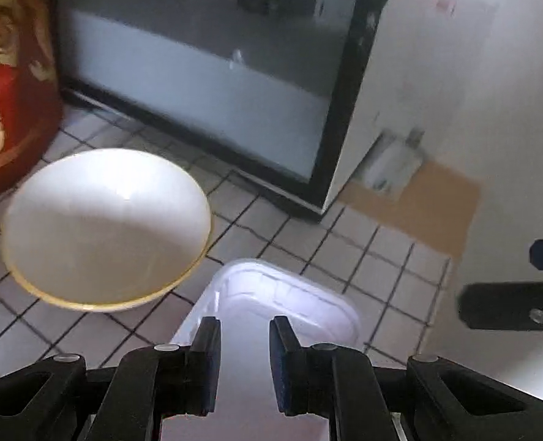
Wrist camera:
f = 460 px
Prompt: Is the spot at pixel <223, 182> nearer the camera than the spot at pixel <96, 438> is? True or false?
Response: False.

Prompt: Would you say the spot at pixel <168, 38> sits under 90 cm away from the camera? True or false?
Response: True.

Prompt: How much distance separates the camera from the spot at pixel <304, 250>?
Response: 38.9 cm.

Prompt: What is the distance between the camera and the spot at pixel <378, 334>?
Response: 34.1 cm.

